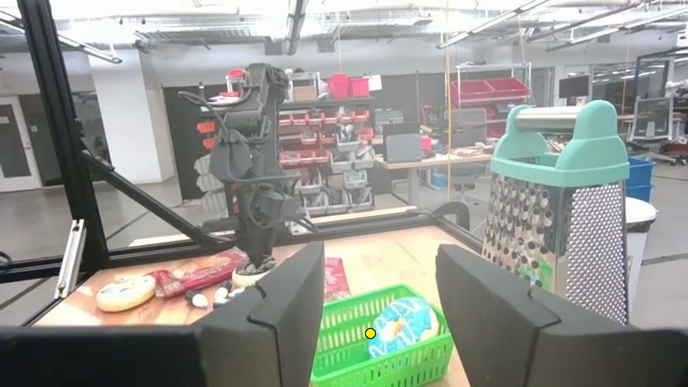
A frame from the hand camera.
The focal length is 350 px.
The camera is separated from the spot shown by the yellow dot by 37 centimetres.
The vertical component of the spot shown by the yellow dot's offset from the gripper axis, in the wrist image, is 21 centimetres down.
